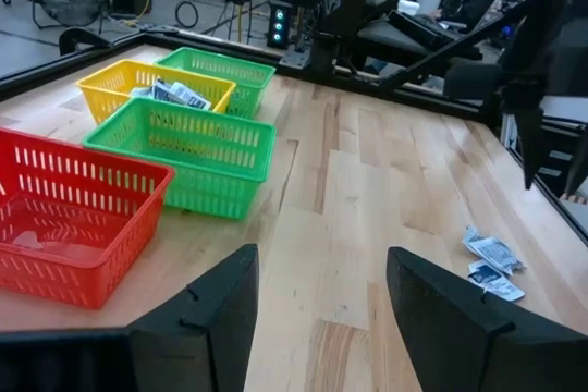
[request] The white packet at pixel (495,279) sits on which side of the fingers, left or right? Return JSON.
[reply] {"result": "right"}
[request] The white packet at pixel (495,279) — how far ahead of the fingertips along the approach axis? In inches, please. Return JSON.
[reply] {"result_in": 8.0}
